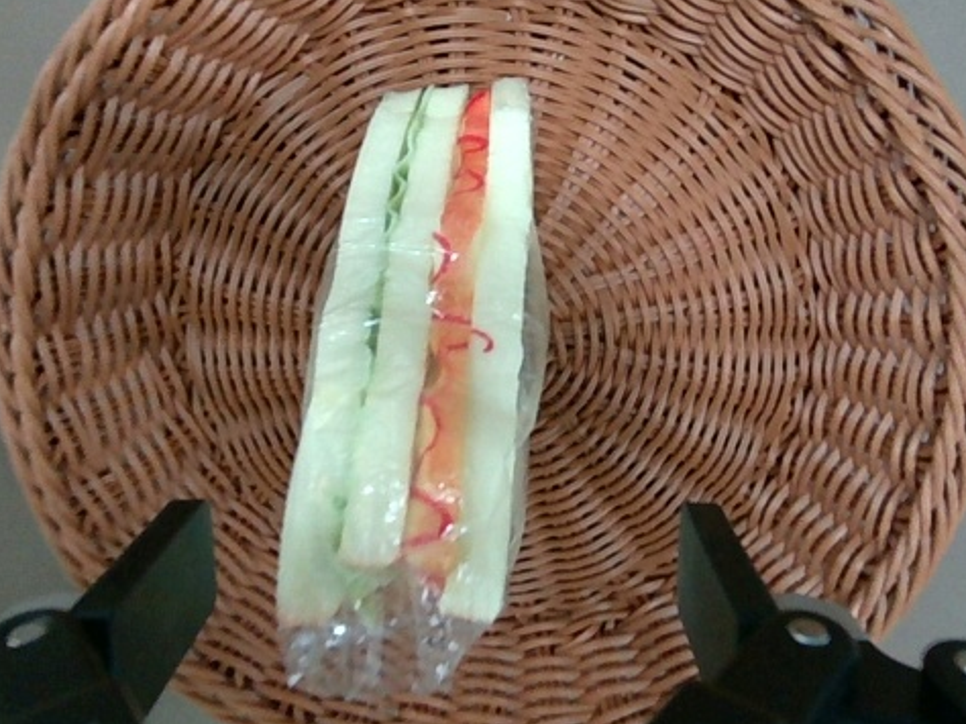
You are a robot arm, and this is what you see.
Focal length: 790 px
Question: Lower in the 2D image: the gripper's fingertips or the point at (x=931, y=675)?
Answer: The point at (x=931, y=675).

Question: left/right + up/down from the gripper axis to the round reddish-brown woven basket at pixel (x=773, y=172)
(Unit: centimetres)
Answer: Right 9.7 cm and up 6.5 cm.

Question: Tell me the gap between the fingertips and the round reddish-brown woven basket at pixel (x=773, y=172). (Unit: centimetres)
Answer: Roughly 15.6 cm.

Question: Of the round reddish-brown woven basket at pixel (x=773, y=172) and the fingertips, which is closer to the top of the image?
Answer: The round reddish-brown woven basket at pixel (x=773, y=172).

